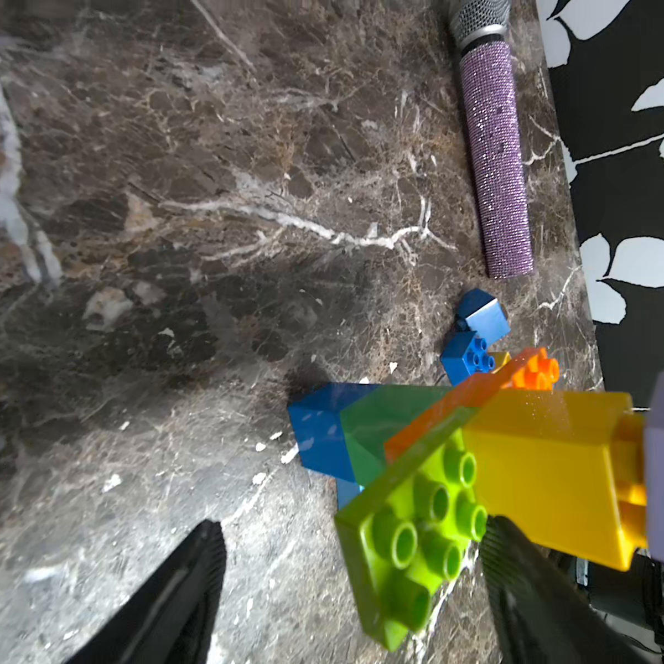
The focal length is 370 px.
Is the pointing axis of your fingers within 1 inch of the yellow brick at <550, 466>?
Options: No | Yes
No
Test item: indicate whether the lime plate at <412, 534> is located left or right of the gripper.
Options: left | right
right
